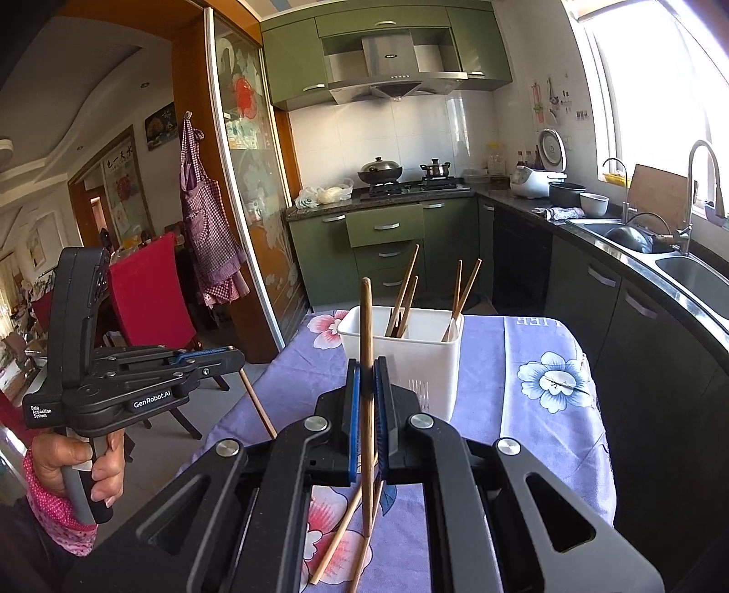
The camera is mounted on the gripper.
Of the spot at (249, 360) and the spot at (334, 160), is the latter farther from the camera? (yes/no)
yes

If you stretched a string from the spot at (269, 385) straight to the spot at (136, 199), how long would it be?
10.3 ft

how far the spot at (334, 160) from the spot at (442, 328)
7.0 ft

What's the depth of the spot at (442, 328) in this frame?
1.1 ft

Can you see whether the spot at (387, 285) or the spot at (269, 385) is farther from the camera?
the spot at (387, 285)

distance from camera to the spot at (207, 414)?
4.4 ft

